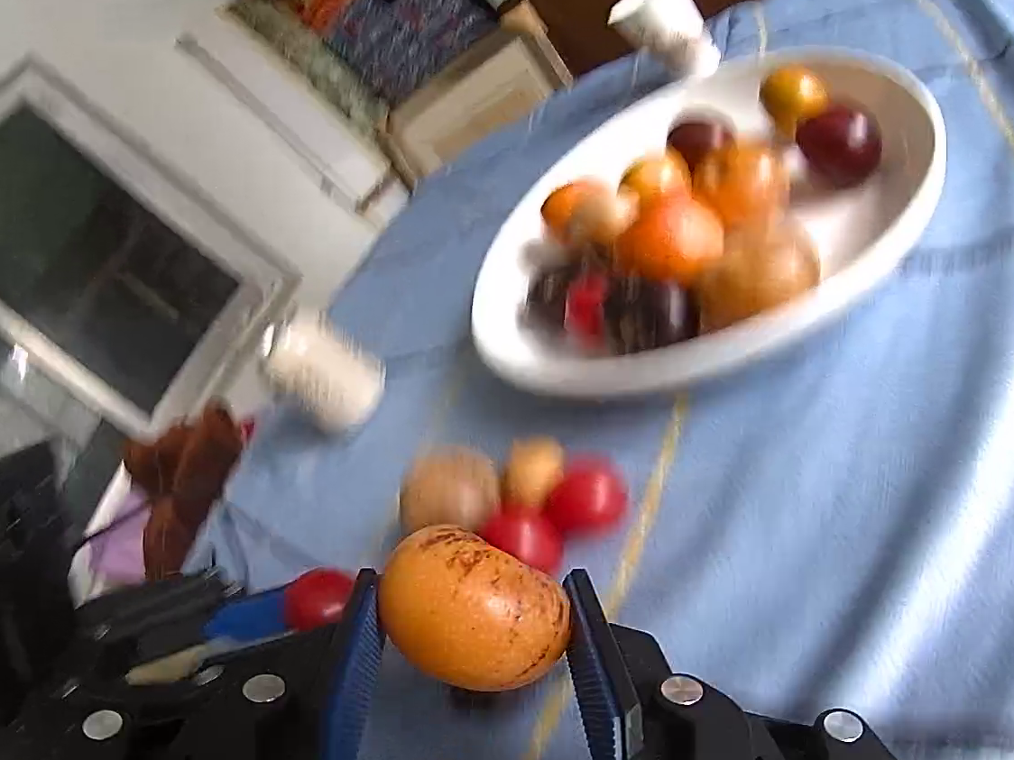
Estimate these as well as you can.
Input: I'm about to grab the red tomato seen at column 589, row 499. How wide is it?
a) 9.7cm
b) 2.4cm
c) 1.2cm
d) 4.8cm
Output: b) 2.4cm
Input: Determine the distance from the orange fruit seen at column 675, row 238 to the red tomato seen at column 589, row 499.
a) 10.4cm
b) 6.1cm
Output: a) 10.4cm
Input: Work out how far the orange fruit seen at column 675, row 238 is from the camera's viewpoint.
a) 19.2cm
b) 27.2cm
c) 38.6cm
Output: a) 19.2cm
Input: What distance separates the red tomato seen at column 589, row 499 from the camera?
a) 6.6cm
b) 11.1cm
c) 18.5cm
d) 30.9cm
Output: c) 18.5cm
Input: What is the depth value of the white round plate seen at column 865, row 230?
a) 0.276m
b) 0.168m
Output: b) 0.168m
